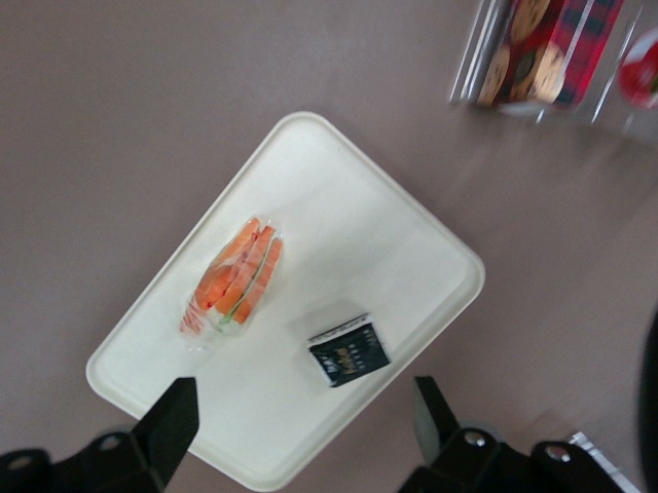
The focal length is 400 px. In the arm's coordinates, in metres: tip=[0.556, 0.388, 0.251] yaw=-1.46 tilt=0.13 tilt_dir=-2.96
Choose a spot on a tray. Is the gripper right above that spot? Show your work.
Tray: pixel (339, 221)
Spot straight below the gripper: (322, 234)
Gap right in the image ≈ 0.018 m
Gap up in the image ≈ 0.013 m
Image right, in the arm's axes = (cos(yaw), sin(yaw)) = (cos(-1.46), sin(-1.46)) = (0.111, -0.994)
Image up, in the arm's axes = (-sin(yaw), cos(yaw)) = (0.994, 0.111)
Move = gap right × image right + gap up × image up = 0.018 × (0.111, -0.994) + 0.013 × (0.994, 0.111) = (0.015, -0.016) m
Target = tip + move = (0.556, 0.388) + (0.015, -0.016) = (0.571, 0.372) m
Distance to move = √(0.015² + (-0.016)²) = 0.022 m
Lined up (within 0.02 m)? 0.022 ≥ 0.02, so no
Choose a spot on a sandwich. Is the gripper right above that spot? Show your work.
Sandwich: pixel (233, 277)
Spot straight below the gripper: (322, 234)
Gap right in the image ≈ -0.071 m
Gap up in the image ≈ -0.015 m
Image right, in the arm's axes = (cos(yaw), sin(yaw)) = (cos(-1.46), sin(-1.46)) = (0.111, -0.994)
Image up, in the arm's axes = (-sin(yaw), cos(yaw)) = (0.994, 0.111)
Move = gap right × image right + gap up × image up = -0.071 × (0.111, -0.994) + (-0.015) × (0.994, 0.111) = (-0.023, 0.069) m
Target = tip + move = (0.556, 0.388) + (-0.023, 0.069) = (0.533, 0.457) m
Distance to move = √((-0.023)² + 0.069²) = 0.073 m
Lined up (within 0.02 m)? 0.073 ≥ 0.02, so no
